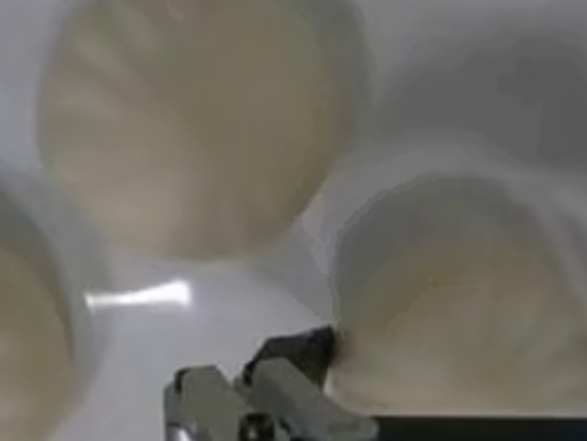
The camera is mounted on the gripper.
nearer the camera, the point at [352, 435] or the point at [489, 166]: point at [352, 435]
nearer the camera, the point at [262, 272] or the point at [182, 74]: point at [182, 74]
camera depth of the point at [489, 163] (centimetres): 23.9
